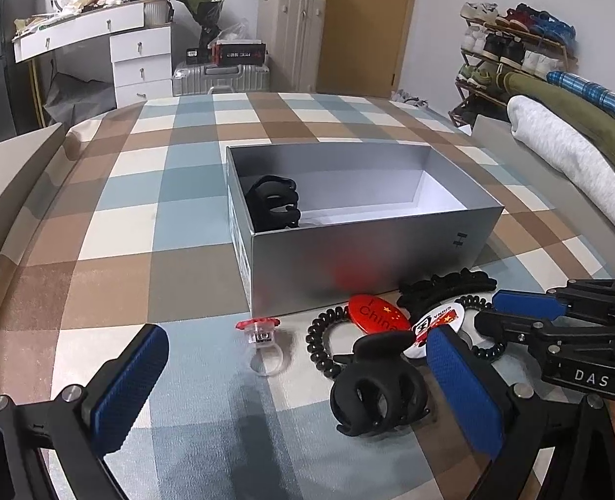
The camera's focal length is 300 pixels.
The 3D distance between the checked cloth seen at (109, 220) and the grey box seen at (370, 260) comes to 21.0 centimeters.
Looking through the camera, the checked cloth seen at (109, 220) is about 21.7 centimeters away.
Along the camera's viewing axis, the grey box seen at (370, 260) is 16.7 centimeters out.
From the viewpoint of this photo, the red badge seen at (378, 312) is 17.4 centimeters away.
In the comparison between point (412, 338) and point (483, 83), the closer to the camera is point (412, 338).
Comparing how far point (335, 7) and point (102, 65) are from the camera, the nearer is point (102, 65).
Point (335, 7) lies at a distance from the red badge seen at (378, 312) of about 229.1 centimeters.
